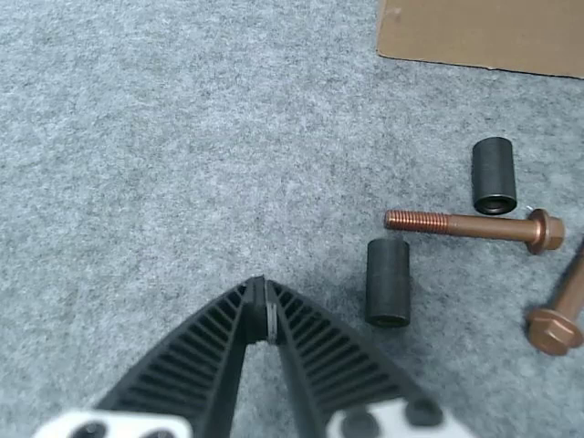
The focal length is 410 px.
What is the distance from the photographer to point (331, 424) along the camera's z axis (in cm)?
7.3

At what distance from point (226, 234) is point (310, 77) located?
0.075m

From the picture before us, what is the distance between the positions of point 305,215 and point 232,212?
1.07 inches

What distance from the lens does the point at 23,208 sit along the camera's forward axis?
14.9 cm

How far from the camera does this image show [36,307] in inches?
5.34

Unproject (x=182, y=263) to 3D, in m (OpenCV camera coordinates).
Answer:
(-0.035, 0.017, 0.144)

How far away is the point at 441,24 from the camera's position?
0.188 meters

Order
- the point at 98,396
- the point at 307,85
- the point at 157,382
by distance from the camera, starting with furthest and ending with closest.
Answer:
1. the point at 307,85
2. the point at 98,396
3. the point at 157,382

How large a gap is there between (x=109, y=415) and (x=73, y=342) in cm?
6.9

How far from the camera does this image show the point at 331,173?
0.161m

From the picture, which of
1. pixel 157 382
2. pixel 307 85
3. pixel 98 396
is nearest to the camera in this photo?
pixel 157 382

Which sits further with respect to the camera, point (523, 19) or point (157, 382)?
point (523, 19)

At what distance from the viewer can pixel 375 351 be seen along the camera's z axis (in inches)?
3.61

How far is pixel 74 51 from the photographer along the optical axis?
17.3 cm

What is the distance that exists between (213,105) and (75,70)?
5.9 centimetres

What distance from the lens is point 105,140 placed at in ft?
0.526

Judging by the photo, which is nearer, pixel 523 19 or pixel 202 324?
pixel 202 324

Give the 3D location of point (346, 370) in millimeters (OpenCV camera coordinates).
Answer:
(13, 33, 88)

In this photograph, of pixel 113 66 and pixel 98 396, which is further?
pixel 113 66

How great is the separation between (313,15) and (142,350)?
15.1 centimetres

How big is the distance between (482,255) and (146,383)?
0.130 metres

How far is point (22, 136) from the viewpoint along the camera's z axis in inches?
6.22

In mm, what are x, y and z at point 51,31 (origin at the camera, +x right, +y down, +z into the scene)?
(-99, -78, 177)
